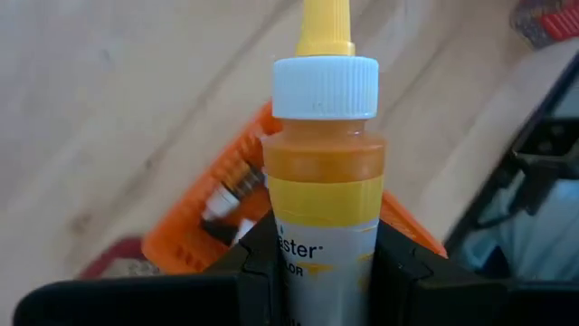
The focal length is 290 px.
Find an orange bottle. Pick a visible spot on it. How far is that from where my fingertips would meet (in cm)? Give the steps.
Where the fingertips would meet: pixel (319, 217), depth ~ 11.0 cm
Orange bottle: pixel (324, 154), depth ~ 6.4 cm
Forward = object depth - fingertip depth = 6.4 - 11.0 = -4.6 cm
Right of the fingertips ~ -0.3 cm
Down from the fingertips ~ -2.2 cm
Total distance = sqrt(forward**2 + right**2 + down**2) = sqrt((-4.6)**2 + (-0.3)**2 + (-2.2)**2) = 5.1 cm
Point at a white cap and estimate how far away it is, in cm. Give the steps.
Location: (324, 84)
Edge pixels: (273, 87), (377, 87)
Size in the image = 377 - 273 = 104 px
Real size ~ 2.5 cm
Depth = focal length * real size / size in the image = 290 * 2.5 / 104 = 7.0 cm
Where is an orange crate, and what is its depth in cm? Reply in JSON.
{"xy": [182, 249], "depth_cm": 16.5}
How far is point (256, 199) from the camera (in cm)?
21.0
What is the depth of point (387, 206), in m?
0.18
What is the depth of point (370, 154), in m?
0.07
